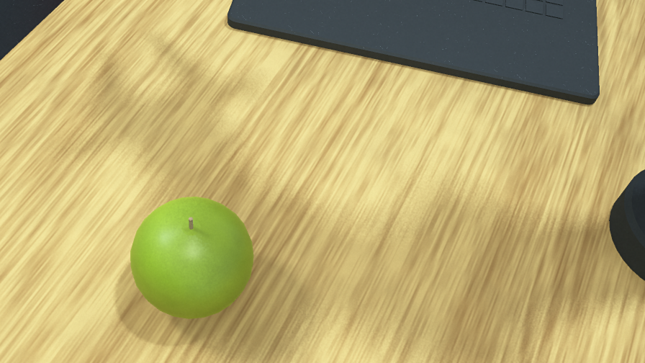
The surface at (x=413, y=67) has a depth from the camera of 674 millimeters.
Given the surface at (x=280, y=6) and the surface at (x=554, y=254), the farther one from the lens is the surface at (x=280, y=6).
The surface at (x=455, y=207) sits 593 millimeters from the camera.
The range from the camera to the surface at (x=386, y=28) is 682 millimeters.
